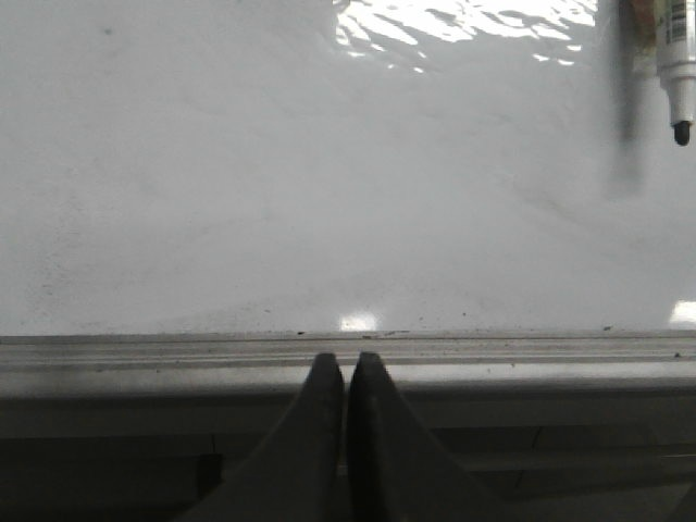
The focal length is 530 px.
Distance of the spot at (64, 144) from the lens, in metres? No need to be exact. 0.18 metres.
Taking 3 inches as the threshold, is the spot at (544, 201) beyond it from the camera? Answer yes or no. Yes
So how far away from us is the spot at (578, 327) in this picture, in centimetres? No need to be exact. The spot at (578, 327) sits about 19 centimetres away.
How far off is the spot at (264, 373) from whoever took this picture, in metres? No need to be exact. Approximately 0.18 metres.
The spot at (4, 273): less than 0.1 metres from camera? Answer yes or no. No
